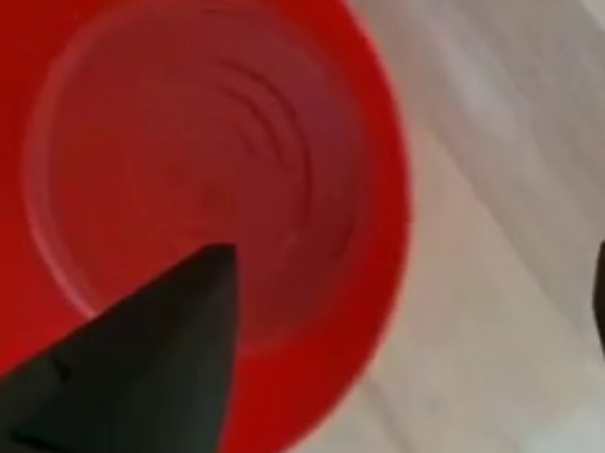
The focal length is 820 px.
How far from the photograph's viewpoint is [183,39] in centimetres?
19.8

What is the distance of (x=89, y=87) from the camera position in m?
0.206

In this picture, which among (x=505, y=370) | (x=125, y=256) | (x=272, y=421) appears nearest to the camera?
(x=272, y=421)

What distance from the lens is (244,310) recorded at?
205 millimetres

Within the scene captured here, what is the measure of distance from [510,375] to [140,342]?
0.435 ft

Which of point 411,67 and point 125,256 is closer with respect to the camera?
point 411,67

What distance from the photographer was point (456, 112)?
18.5cm

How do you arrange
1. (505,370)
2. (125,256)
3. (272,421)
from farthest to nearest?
(125,256) > (505,370) > (272,421)

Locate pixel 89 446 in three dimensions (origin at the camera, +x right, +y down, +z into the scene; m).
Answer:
(-0.015, 0.016, 0.063)

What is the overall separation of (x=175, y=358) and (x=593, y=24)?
5.26 inches

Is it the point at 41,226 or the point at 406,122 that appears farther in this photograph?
the point at 41,226

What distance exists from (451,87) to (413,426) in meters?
0.081

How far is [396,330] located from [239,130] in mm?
61

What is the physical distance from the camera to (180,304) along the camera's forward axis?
86 millimetres

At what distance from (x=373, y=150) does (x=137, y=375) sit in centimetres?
12.3

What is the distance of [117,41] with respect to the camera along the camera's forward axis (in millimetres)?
202

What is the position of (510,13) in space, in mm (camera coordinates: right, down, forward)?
(47, -48, 178)

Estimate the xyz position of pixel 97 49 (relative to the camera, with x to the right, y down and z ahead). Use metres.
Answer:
(-0.050, -0.044, 0.203)

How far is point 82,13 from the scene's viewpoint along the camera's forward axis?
193 millimetres

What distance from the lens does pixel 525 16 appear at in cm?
17.8

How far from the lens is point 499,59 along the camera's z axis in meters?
0.181

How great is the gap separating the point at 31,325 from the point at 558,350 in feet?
0.407

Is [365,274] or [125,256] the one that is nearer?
[365,274]
